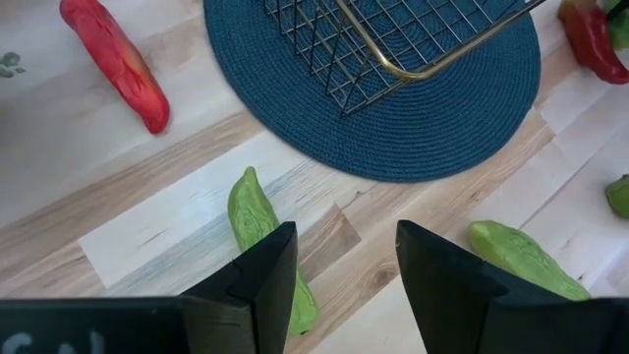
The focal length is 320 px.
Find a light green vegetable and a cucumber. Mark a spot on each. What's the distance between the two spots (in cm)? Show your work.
Light green vegetable: pixel (503, 245), depth ≈ 27.1 cm
Cucumber: pixel (254, 221), depth ≈ 23.3 cm
Offset across the image ≈ 20.8 cm
Depth offset = 27.1 - 23.3 = 3.8 cm
Distance = sqrt(offset across the image^2 + depth offset^2) = sqrt(20.8^2 + 3.8^2) = 21.1 cm
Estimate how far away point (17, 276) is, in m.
0.23
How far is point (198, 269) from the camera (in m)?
0.25
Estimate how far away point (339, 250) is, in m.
0.28
